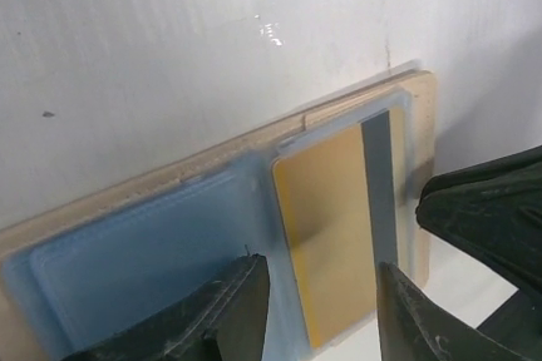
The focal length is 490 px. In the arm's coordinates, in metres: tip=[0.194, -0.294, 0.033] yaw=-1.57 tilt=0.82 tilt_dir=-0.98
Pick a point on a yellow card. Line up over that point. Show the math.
Yellow card: pixel (324, 235)
Going straight down, the gripper lands at: (280, 241)
Error right in the image: about 0.019 m
Error up in the image: about -0.004 m
Image right, in the arm's axes = (cos(yaw), sin(yaw)) = (cos(-1.57), sin(-1.57)) = (0.001, -1.000)
Image up, in the arm's axes = (-sin(yaw), cos(yaw)) = (1.000, 0.001)
Move = error right * image right + error up * image up = 0.019 * (0.001, -1.000) + (-0.004) * (1.000, 0.001) = (-0.004, -0.019) m
Target = tip + move = (0.194, -0.294) + (-0.004, -0.019) = (0.190, -0.313) m
Length of the move = sqrt((-0.004)^2 + (-0.019)^2) = 0.019 m
Lined up before the move (within 0.02 m)? 0.019 < 0.02, so yes
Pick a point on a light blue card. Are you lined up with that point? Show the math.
Light blue card: pixel (118, 286)
Going straight down, the gripper lands at: (280, 241)
Error right in the image: about -0.052 m
Error up in the image: about 0.006 m (measured parallel to the ground, though from here the point appears below the landing spot)
Image right, in the arm's axes = (cos(yaw), sin(yaw)) = (cos(-1.57), sin(-1.57)) = (0.001, -1.000)
Image up, in the arm's axes = (-sin(yaw), cos(yaw)) = (1.000, 0.001)
Move = error right * image right + error up * image up = -0.052 * (0.001, -1.000) + 0.006 * (1.000, 0.001) = (0.006, 0.052) m
Target = tip + move = (0.194, -0.294) + (0.006, 0.052) = (0.200, -0.242) m
Length of the move = sqrt(0.006^2 + 0.052^2) = 0.052 m
Lined up (within 0.02 m)? 0.052 >= 0.02, so no
